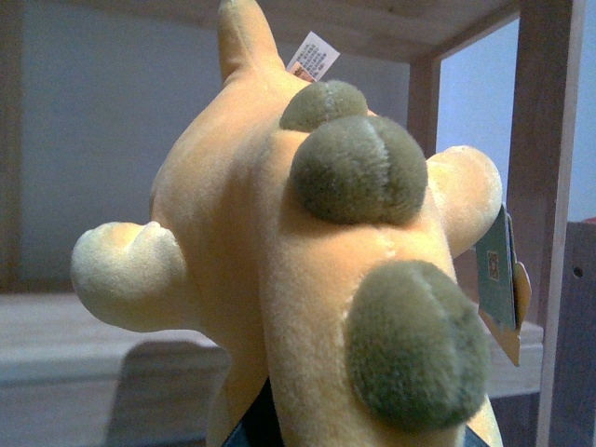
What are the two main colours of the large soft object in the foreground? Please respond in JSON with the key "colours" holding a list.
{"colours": ["pale yellow", "grey-green"]}
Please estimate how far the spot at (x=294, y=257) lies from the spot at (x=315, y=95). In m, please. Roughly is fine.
0.04 meters.
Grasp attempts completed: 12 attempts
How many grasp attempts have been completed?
12 attempts
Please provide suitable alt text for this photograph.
A soft toy with rounded protrusions is seen close up in front of a wooden structure.
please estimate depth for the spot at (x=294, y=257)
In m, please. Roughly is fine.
0.06 meters.
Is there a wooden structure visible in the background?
Yes, there is.
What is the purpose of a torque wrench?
A torque wrench is used to tighten a fastener to a specified torque.
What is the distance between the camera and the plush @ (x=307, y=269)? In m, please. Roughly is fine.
0.06 meters.
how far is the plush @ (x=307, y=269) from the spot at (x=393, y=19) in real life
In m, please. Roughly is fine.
0.51 meters.
